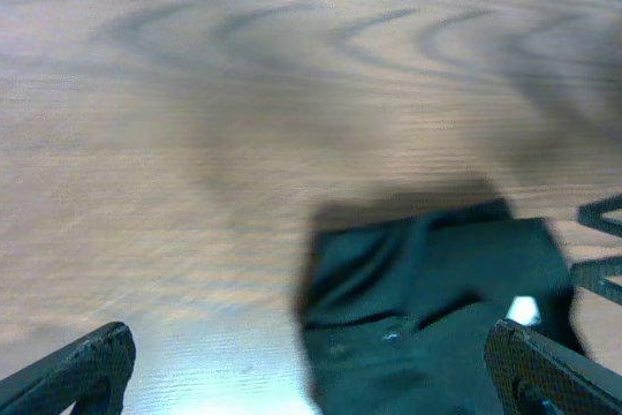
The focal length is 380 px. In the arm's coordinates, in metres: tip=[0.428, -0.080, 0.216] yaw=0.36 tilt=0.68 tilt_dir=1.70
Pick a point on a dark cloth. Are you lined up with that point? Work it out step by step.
Dark cloth: at (419, 278)
Where the gripper would land, going straight down: (259, 301)
Gap right in the image: about 0.133 m
Gap up in the image: about 0.021 m
Image right, in the arm's axes = (cos(yaw), sin(yaw)) = (cos(0.36), sin(0.36)) = (0.936, 0.352)
Image up, in the arm's axes = (-sin(yaw), cos(yaw)) = (-0.352, 0.936)
Move = gap right * image right + gap up * image up = 0.133 * (0.936, 0.352) + 0.021 * (-0.352, 0.936) = (0.117, 0.066) m
New position = tip + move = (0.428, -0.080) + (0.117, 0.066) = (0.545, -0.014) m
Length of the move = sqrt(0.117^2 + 0.066^2) = 0.134 m
Lined up (within 0.02 m)? 0.134 >= 0.02, so no
